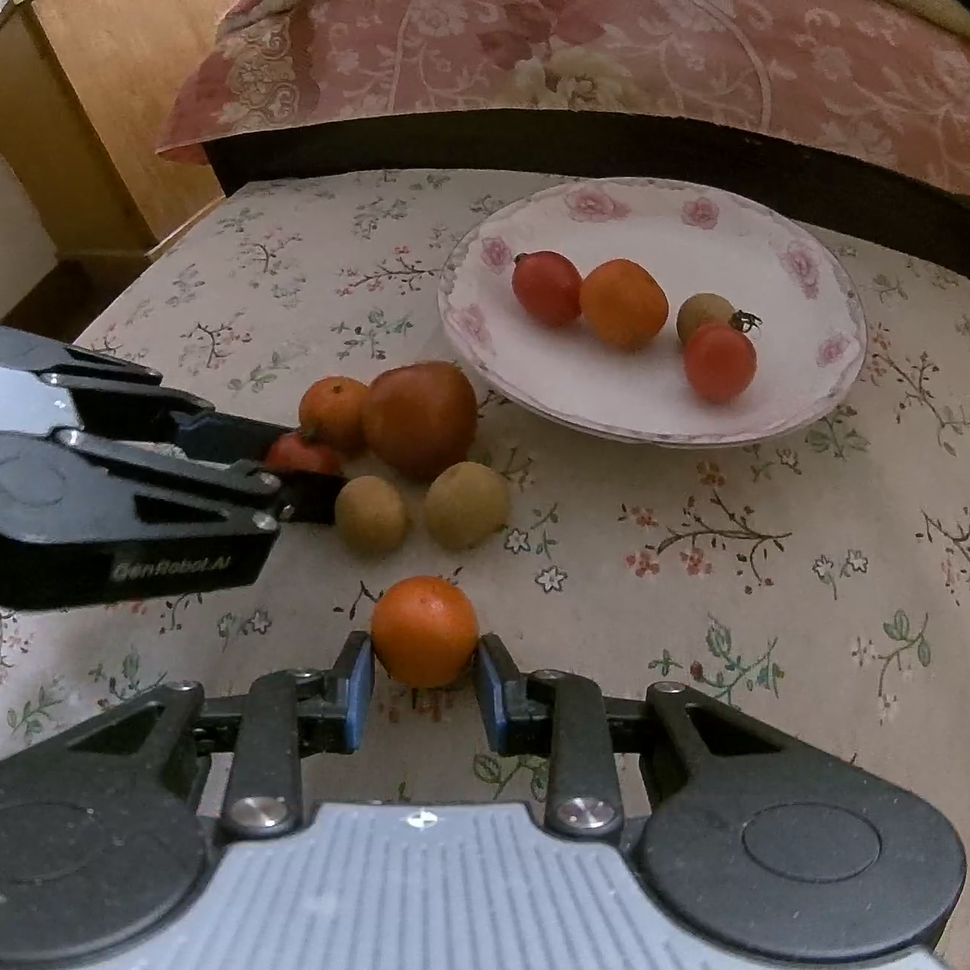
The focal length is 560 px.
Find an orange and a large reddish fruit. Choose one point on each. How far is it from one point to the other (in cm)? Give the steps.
Orange: at (421, 624), depth ≈ 13.7 cm
Large reddish fruit: at (421, 409), depth ≈ 18.8 cm
Offset in the image plane ≈ 6.4 cm
Depth offset = 18.8 - 13.7 = 5.1 cm
Distance = √(offset in the image plane² + depth offset²) = √(6.4² + 5.1²) = 8.2 cm
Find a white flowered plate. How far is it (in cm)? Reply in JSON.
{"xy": [703, 240], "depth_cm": 23.1}
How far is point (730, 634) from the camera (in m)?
0.153
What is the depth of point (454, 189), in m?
0.333
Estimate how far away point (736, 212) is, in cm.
21.7
